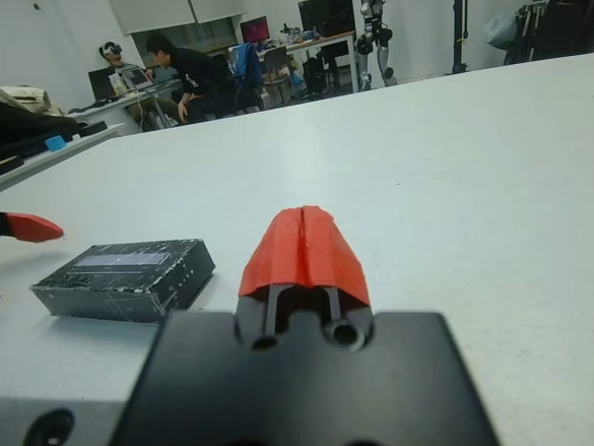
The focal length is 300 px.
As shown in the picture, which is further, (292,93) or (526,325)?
(292,93)

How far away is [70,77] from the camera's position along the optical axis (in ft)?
8.549

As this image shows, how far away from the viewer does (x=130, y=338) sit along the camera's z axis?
0.181 meters

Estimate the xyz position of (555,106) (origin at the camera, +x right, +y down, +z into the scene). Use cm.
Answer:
(30.8, -13.9, 36.0)

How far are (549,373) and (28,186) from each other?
2.896ft

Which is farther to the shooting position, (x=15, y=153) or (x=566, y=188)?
(x=15, y=153)

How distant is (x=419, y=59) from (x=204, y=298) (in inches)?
122.96

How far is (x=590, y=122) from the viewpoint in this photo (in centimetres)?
30.6

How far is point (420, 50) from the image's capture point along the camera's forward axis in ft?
8.797

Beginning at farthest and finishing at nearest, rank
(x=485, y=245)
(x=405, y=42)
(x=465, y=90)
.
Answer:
1. (x=405, y=42)
2. (x=465, y=90)
3. (x=485, y=245)

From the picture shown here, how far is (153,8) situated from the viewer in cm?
328.9

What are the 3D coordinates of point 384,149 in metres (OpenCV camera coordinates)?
(0.104, -0.087, 0.366)

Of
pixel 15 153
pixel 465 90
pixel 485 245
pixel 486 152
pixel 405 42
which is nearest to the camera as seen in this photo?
pixel 485 245

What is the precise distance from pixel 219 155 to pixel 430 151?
32.2 centimetres

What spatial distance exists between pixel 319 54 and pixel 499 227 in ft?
10.783

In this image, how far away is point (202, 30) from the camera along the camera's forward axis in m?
3.764

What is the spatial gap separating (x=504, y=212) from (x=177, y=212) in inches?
12.11

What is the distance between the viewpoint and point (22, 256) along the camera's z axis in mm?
333

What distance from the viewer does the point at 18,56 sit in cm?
228.8

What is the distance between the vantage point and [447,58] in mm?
2637

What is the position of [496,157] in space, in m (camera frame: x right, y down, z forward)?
(0.186, -0.060, 0.284)

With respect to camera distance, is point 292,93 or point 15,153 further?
point 292,93

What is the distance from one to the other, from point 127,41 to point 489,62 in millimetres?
3278
